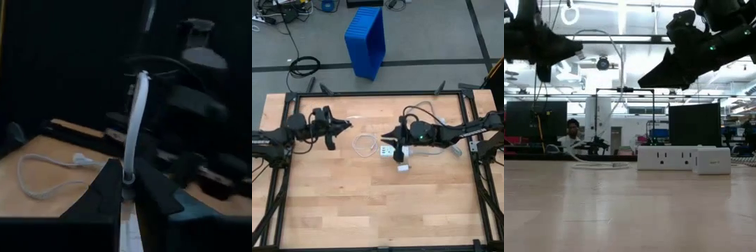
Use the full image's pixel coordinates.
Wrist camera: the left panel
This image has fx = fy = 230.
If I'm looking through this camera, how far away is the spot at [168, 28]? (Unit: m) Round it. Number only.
1.12

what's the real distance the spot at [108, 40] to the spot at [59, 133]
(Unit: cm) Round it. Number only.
65

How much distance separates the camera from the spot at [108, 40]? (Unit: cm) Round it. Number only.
116

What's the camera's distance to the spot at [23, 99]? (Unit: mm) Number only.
1325

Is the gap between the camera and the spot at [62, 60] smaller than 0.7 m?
No

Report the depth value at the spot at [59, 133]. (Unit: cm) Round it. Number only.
72

